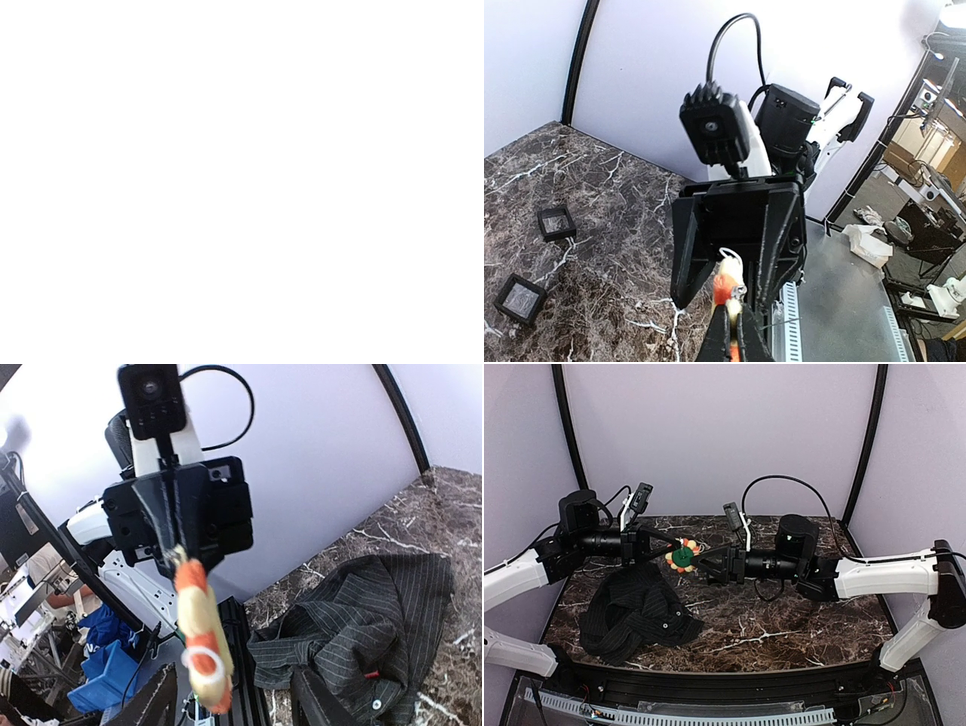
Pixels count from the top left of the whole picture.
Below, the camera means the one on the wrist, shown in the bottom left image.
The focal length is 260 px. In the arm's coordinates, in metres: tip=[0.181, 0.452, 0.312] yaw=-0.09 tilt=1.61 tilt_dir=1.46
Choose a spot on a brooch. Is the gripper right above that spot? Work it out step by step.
Brooch: pixel (217, 675)
Going straight down, the gripper lands at: (235, 676)
Error right in the image ≈ 0.009 m (measured parallel to the ground, though from here the point appears left of the landing spot)
Error up in the image ≈ -0.018 m
Image right, in the arm's axes = (cos(yaw), sin(yaw)) = (cos(-0.09), sin(-0.09)) = (0.996, -0.090)
Image up, in the arm's axes = (-sin(yaw), cos(yaw)) = (0.090, 0.996)
Move = error right × image right + error up × image up = 0.009 × (0.996, -0.090) + (-0.018) × (0.090, 0.996) = (0.007, -0.019) m
Target = tip + move = (0.181, 0.452) + (0.007, -0.019) = (0.188, 0.433) m
Length of the move = √(0.007² + (-0.019)²) = 0.02025 m
Lined up (within 0.02 m)? 0.02025 ≥ 0.02, so no
